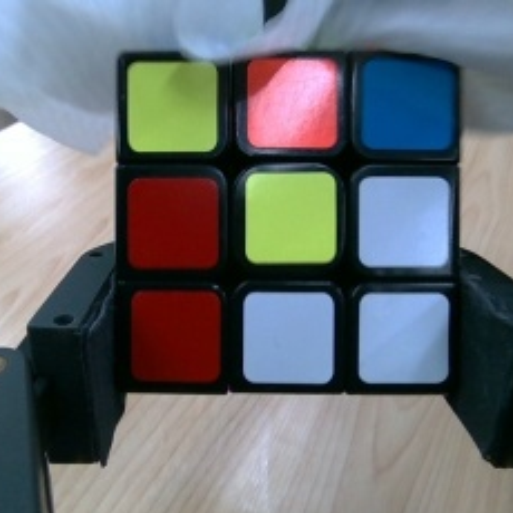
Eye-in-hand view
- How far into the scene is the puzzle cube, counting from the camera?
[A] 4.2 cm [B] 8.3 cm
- B
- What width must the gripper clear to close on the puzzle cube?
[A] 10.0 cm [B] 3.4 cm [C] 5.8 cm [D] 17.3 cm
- C
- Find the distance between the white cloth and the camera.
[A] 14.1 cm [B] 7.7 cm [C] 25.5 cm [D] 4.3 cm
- B
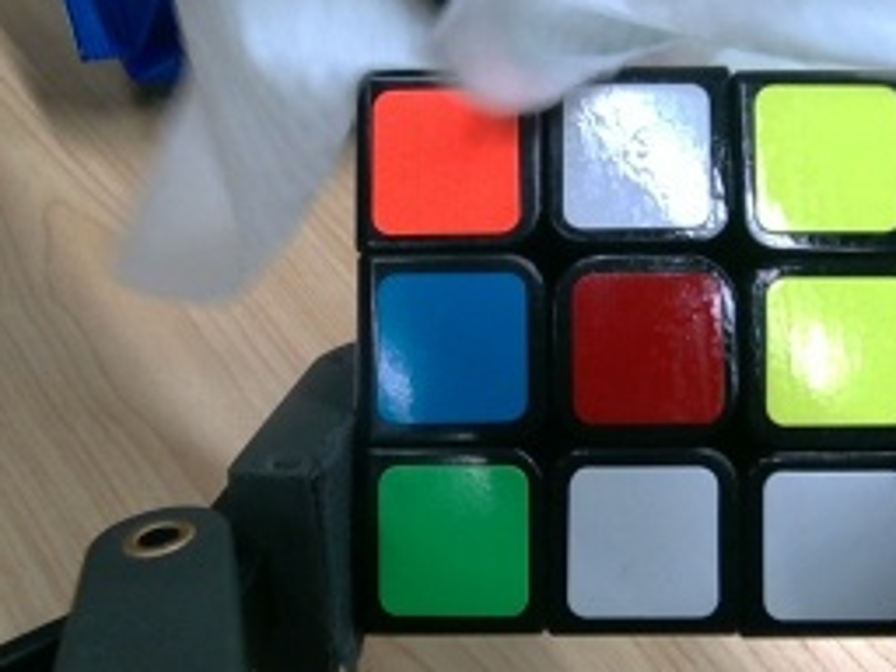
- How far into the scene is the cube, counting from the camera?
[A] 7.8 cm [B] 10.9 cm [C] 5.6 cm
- A
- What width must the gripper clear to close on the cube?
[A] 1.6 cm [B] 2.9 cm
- A
